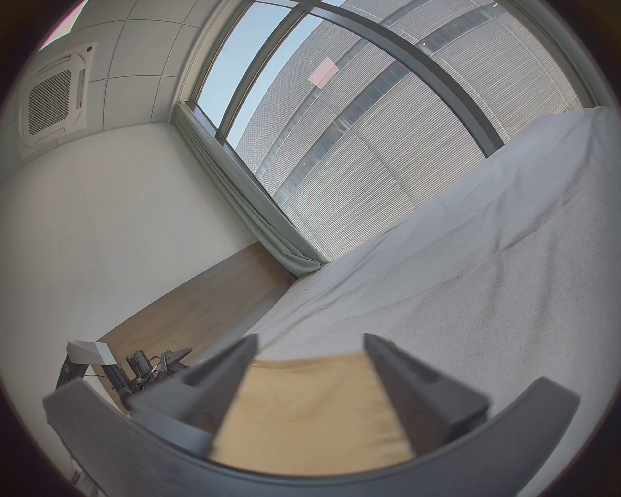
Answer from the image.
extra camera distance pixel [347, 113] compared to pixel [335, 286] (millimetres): 215
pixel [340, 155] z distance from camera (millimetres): 979
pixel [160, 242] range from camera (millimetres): 910
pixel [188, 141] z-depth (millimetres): 1344
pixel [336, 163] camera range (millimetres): 1014
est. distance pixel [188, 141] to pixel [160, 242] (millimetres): 1213
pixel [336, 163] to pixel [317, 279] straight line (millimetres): 741
